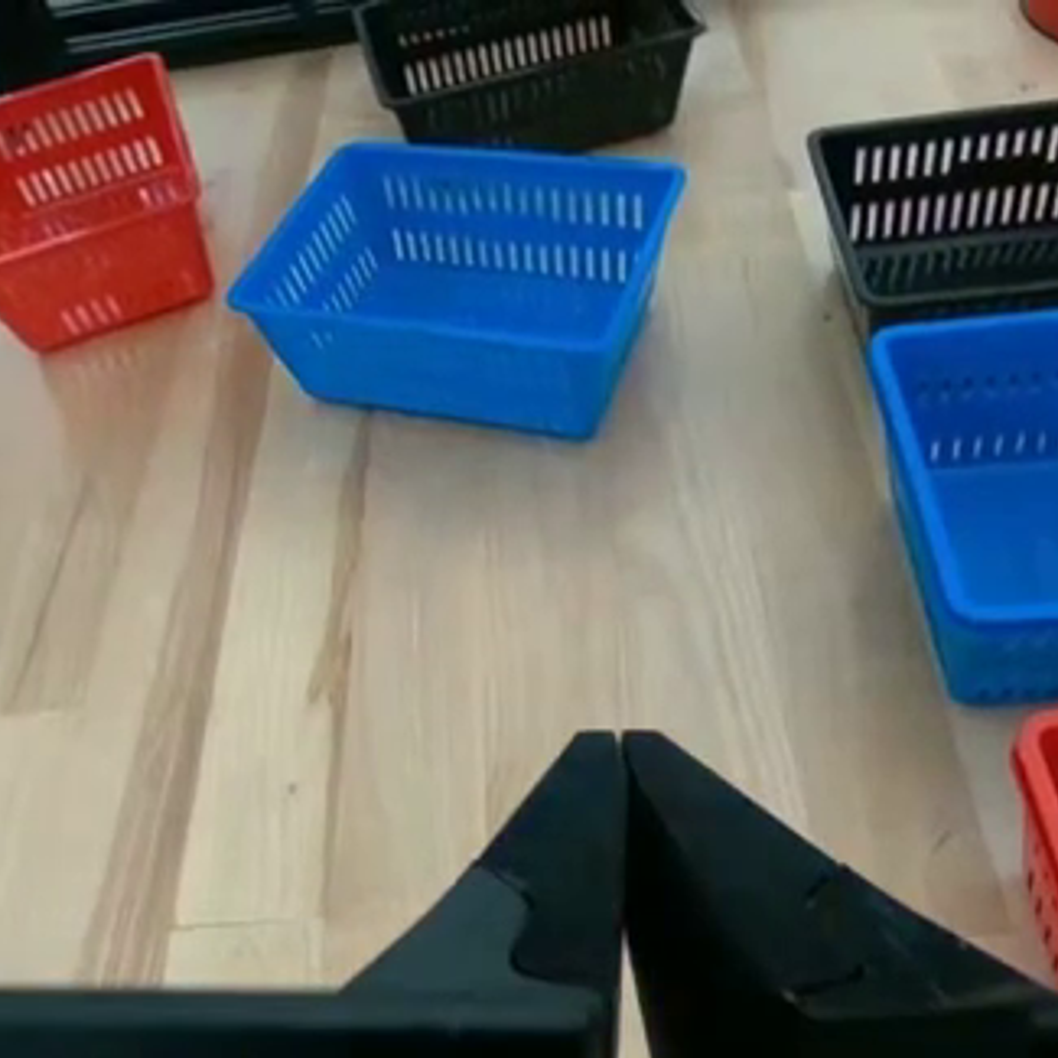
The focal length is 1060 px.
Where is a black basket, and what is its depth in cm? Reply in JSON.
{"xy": [548, 76], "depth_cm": 48.1}
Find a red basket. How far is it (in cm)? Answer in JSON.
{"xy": [69, 167], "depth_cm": 54.4}
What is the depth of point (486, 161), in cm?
43.1
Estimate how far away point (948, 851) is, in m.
0.291
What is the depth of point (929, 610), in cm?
31.7
